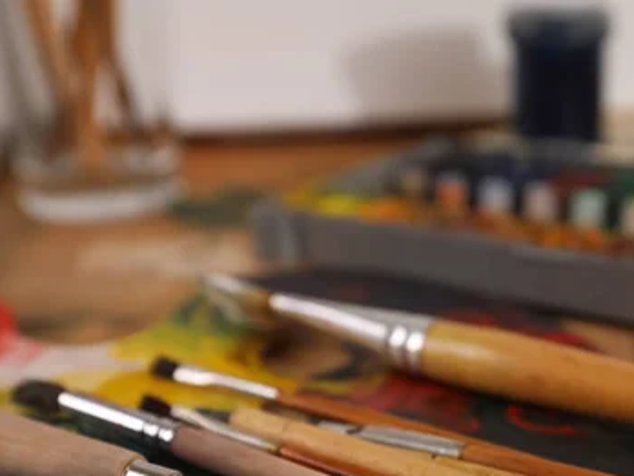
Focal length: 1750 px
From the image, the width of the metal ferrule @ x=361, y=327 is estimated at 0.9 centimetres.
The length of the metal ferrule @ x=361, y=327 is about 3.9 centimetres.
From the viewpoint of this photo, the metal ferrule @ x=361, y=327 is 42.4 centimetres away.
